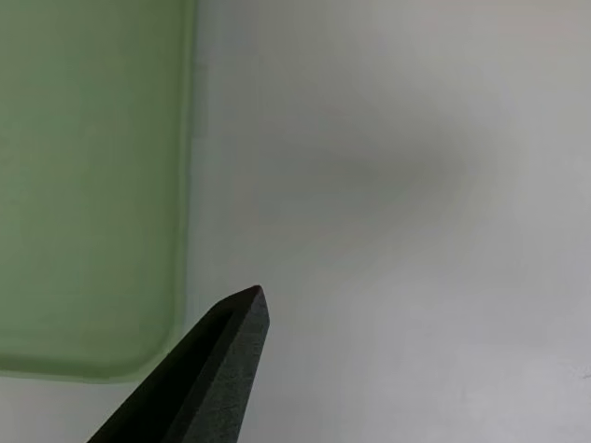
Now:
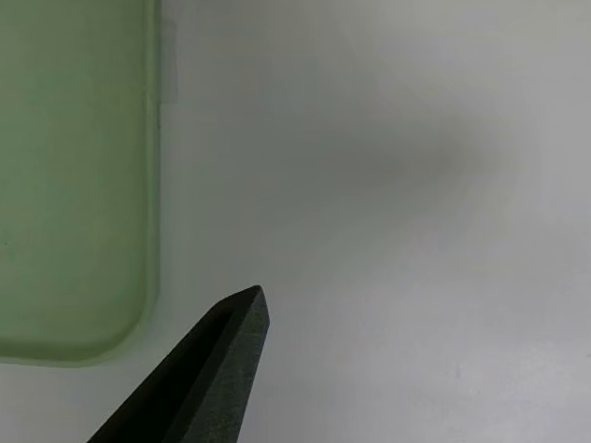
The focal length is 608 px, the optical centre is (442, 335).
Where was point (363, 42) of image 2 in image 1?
[373, 71]
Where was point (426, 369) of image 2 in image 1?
[429, 381]
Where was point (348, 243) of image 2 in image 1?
[356, 260]
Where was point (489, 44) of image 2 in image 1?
[492, 74]
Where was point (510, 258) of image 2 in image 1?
[510, 276]
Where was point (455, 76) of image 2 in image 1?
[459, 104]
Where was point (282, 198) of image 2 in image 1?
[294, 216]
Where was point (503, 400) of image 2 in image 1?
[503, 412]
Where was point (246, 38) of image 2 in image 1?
[262, 67]
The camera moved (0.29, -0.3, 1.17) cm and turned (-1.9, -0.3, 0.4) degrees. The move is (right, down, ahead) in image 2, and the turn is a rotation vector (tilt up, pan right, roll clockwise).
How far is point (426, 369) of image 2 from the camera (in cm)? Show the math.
Same point in image 1: (429, 381)
Lens distortion: small
With the camera's turn undone = (429, 381) rotated by (1.9, 0.3, -0.4) degrees = (432, 361)
Shift in y = 361 − 369 = -8 px, too small to triangulate
Depth ≈ 27.2 cm
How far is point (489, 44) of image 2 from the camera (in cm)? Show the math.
Same point in image 1: (492, 74)
Lens distortion: small
With the camera's turn undone = (492, 74) rotated by (1.9, 0.3, -0.4) degrees = (494, 49)
Shift in x = 494 − 489 = 5 px, too small to triangulate
Depth ≈ 24.9 cm
